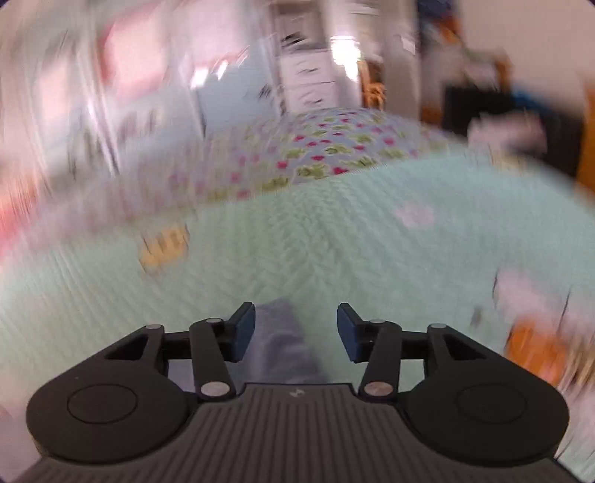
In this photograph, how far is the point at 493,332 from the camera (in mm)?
193

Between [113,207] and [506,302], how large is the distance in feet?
2.70

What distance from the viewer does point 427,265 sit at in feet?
0.92

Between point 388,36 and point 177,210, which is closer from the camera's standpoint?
point 177,210

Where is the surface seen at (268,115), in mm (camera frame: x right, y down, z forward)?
(-216, -890, 1790)

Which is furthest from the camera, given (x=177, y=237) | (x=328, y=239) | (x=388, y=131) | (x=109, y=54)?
(x=109, y=54)

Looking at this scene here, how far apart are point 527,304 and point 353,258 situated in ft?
0.67

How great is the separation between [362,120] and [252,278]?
2.397ft

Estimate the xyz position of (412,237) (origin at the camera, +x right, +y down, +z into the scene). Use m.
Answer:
(0.139, -0.007, 0.322)

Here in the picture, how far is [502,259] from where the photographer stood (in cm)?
25.7

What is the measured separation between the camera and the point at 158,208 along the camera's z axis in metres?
0.54

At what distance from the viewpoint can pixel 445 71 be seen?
1.64 meters

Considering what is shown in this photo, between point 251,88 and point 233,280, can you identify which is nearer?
point 233,280

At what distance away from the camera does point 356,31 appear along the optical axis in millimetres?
2022

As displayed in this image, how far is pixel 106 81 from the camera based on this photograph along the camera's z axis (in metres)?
1.33

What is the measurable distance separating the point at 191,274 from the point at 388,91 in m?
2.77

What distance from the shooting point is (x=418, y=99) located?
178.7 centimetres

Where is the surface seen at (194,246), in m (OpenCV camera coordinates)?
(-0.156, 0.005, 0.391)

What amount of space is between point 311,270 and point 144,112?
1887mm

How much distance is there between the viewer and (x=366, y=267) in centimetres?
29.5

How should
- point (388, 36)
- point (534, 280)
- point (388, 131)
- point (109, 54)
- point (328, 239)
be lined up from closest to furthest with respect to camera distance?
point (534, 280), point (328, 239), point (388, 131), point (109, 54), point (388, 36)

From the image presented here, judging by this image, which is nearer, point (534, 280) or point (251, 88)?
point (534, 280)

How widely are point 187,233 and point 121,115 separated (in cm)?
174.9
